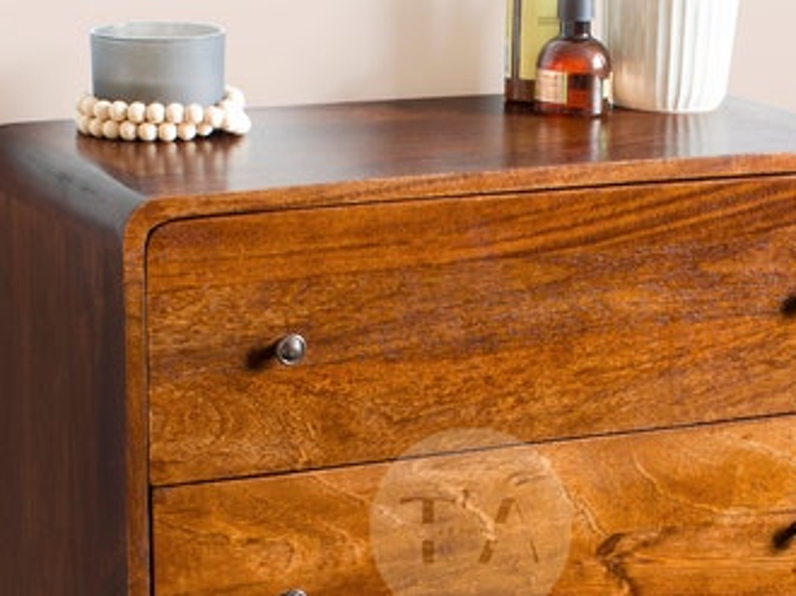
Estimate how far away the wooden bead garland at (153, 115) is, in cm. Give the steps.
Edges: (75, 123), (249, 115)
Actual size ≈ 13.6 cm
Size in pixels = √((249 - 75)² + (123 - 115)²) = 174 px
Focal length ≈ 2220 px
Distance = focal length · actual size / size in pixels = 2220 · 13.6 / 174 = 173.5 cm
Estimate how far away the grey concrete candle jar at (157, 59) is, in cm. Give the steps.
Edges: (89, 62), (225, 65)
Actual size ≈ 10.7 cm
Size in pixels = √((225 - 89)² + (65 - 62)²) = 136 px
Distance = focal length · actual size / size in pixels = 2220 · 10.7 / 136 = 174.7 cm
